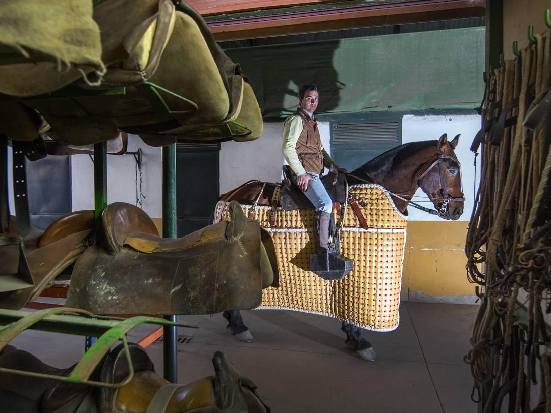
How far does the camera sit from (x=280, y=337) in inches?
140

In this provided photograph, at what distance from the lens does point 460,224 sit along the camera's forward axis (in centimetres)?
471

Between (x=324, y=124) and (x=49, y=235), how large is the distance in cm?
391

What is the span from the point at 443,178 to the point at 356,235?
84 centimetres

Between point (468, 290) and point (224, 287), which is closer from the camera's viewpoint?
point (224, 287)

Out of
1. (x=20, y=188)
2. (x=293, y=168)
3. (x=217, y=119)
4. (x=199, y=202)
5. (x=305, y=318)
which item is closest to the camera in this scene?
(x=217, y=119)

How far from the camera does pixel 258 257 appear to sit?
1317mm

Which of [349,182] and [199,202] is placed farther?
[199,202]

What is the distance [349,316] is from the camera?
3125mm

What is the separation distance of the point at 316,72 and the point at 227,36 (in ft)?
6.07

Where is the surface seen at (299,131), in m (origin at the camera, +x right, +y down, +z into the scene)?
(0.19, -0.58, 3.07)

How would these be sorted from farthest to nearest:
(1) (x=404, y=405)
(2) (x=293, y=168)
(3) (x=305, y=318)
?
(3) (x=305, y=318), (2) (x=293, y=168), (1) (x=404, y=405)

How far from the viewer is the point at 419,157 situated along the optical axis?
324 cm

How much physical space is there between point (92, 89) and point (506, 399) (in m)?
2.01

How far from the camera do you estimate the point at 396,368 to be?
9.61ft

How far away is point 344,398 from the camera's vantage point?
2460mm

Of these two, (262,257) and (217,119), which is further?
(262,257)

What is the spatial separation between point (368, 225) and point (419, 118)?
2.26 m

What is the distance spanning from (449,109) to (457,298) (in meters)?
2.19

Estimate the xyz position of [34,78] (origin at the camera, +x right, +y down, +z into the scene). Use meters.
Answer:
(-0.46, -0.24, 0.72)

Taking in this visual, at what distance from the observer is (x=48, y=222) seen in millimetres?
5830

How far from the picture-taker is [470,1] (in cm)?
224

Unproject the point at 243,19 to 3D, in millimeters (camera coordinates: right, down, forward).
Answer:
(-207, -1207, 2551)
